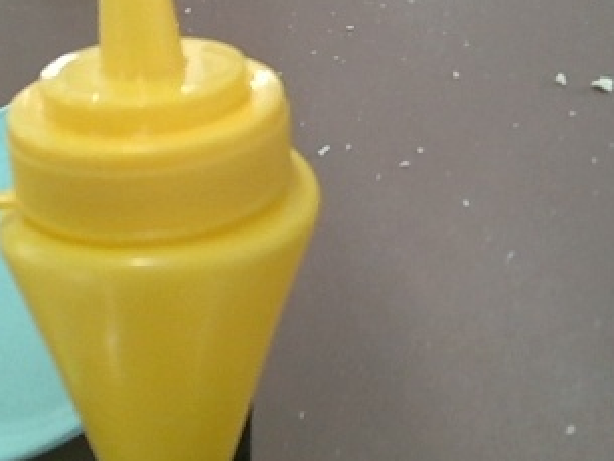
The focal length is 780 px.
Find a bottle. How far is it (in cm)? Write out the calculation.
Pixel: (154, 242)
Endpoints: (16, 204), (290, 283)
Span in pixels = √((290 - 16)² + (283 - 204)²) = 285 px
Physical span ≈ 3.6 cm
Distance = focal length × physical span / span in pixels = 780 × 3.6 / 285 = 9.9 cm
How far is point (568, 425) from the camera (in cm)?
24.7
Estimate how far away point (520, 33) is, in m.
0.365
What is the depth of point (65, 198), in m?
0.092
